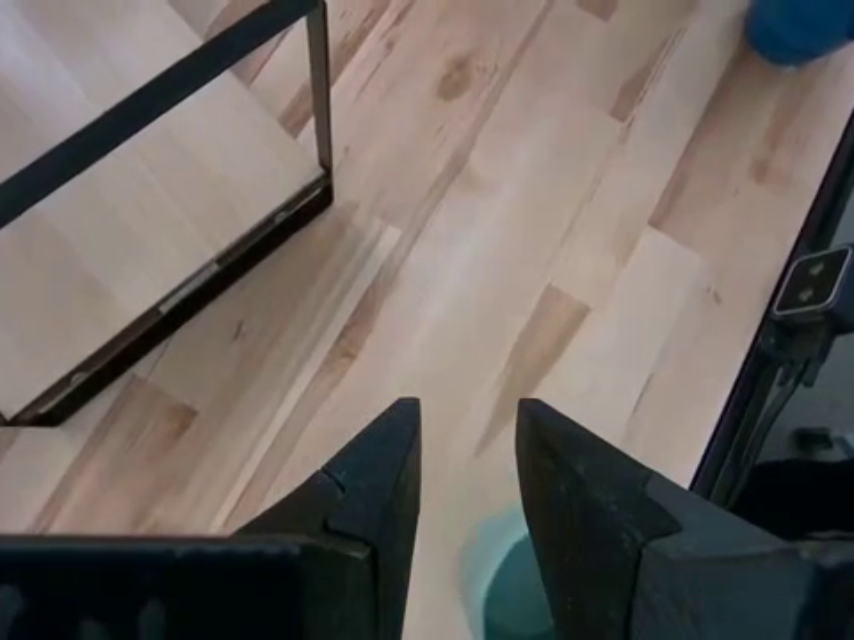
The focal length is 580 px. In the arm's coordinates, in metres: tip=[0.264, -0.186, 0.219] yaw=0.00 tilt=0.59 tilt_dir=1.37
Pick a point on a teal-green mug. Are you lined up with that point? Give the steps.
Teal-green mug: pixel (495, 569)
Spot straight below the gripper: (391, 446)
Gap right in the picture ~ 0.036 m
Gap up in the picture ~ -0.052 m
Picture right, in the arm's axes = (cos(yaw), sin(yaw)) = (cos(0.00), sin(0.00)) = (1.000, 0.000)
Picture up, in the arm's axes = (-sin(yaw), cos(yaw)) = (0.000, 1.000)
Move = gap right * picture right + gap up * picture up = 0.036 * (1.000, 0.000) + (-0.052) * (0.000, 1.000) = (0.036, -0.052) m
New position = tip + move = (0.264, -0.186) + (0.036, -0.052) = (0.300, -0.238) m
Distance to move = sqrt(0.036**2 + (-0.052)**2) = 0.063 m
Lined up (within 0.02 m)? 0.063 >= 0.02, so no
